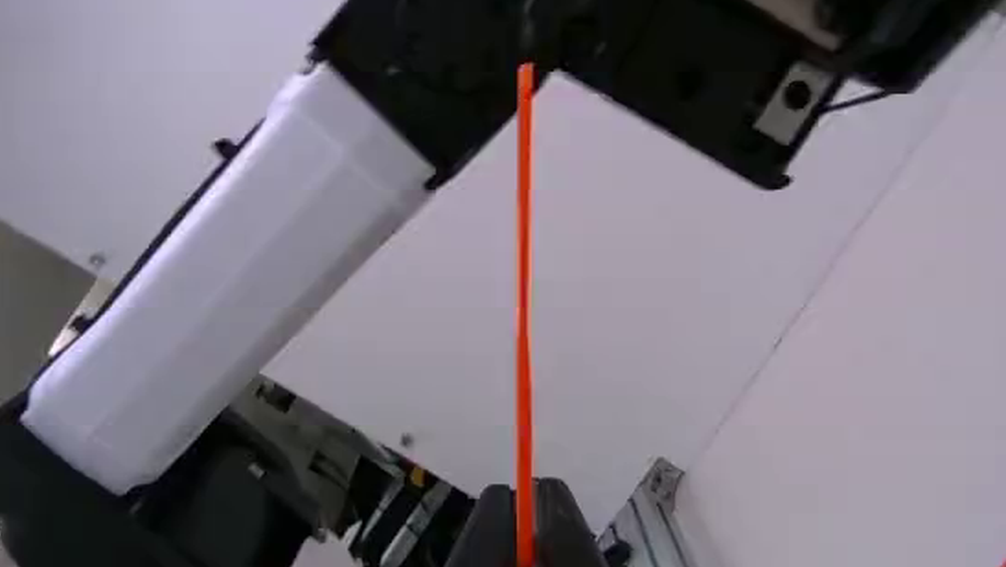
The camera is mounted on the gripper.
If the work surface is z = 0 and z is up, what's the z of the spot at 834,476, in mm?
approx. 0 mm
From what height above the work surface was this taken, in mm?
approx. 401 mm
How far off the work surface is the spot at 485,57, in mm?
approx. 413 mm
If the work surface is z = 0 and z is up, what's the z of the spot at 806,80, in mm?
approx. 353 mm
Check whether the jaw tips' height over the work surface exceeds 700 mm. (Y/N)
N
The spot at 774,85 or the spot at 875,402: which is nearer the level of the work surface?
the spot at 875,402
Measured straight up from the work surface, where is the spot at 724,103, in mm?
approx. 364 mm
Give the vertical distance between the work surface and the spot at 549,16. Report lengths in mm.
approx. 403 mm
